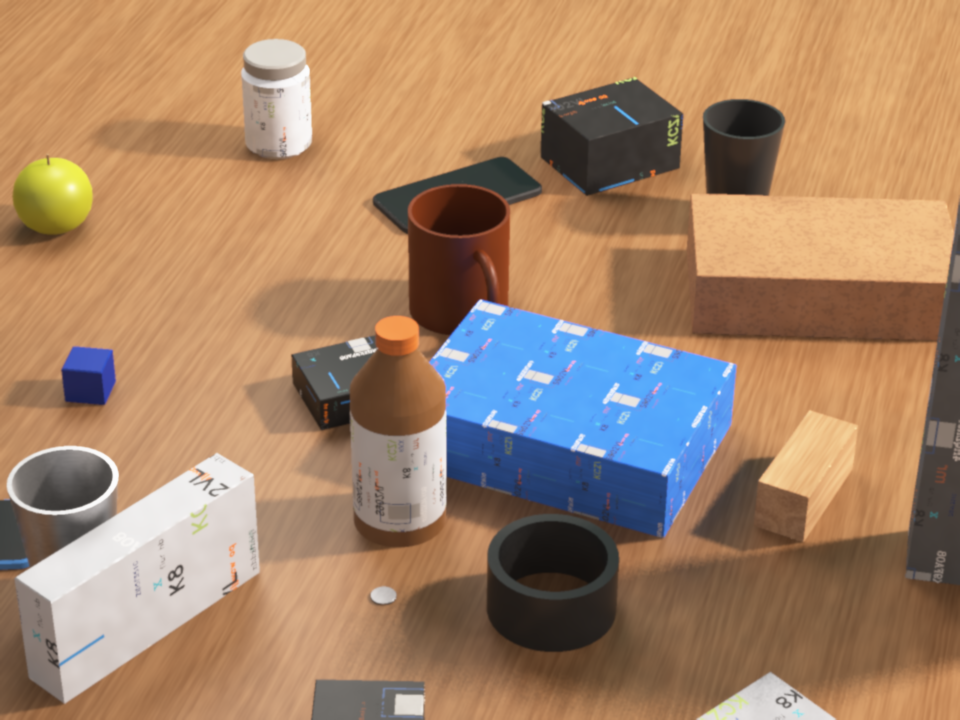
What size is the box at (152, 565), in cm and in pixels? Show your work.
Physical size ≈ 18.9 cm
Endpoints: (25, 650), (254, 497)
Apparent size = sqrt((254 - 25)^2 + (650 - 497)^2) = 275 px
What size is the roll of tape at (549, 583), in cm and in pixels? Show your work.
Physical size ≈ 8.9 cm
Endpoints: (487, 583), (617, 583)
Apparent size = 617 - 487 = 130 px
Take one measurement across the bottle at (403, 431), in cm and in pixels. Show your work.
Physical size ≈ 6.7 cm
Endpoints: (351, 431), (445, 431)
Apparent size = 445 - 351 = 94 px
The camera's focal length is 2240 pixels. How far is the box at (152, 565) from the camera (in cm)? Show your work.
Distance from the camera = focal length * physical size / apparent size = 2240 * 18.9 / 275 = 153.9 cm
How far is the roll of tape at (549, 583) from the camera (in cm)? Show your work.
Distance from the camera = focal length * physical size / apparent size = 2240 * 8.9 / 130 = 153.4 cm
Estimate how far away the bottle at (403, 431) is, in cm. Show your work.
Distance from the camera = focal length * physical size / apparent size = 2240 * 6.7 / 94 = 159.7 cm
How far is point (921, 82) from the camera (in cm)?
222.3
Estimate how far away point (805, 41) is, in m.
2.29
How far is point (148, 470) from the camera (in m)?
1.70
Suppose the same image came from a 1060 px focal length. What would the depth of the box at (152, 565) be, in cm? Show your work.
Distance from the camera = focal length * physical size / apparent size = 1060 * 18.9 / 275 = 72.9 cm
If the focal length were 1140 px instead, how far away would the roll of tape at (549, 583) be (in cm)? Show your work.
Distance from the camera = focal length * physical size / apparent size = 1140 * 8.9 / 130 = 78.0 cm
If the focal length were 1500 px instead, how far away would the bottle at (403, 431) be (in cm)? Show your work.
Distance from the camera = focal length * physical size / apparent size = 1500 * 6.7 / 94 = 106.9 cm
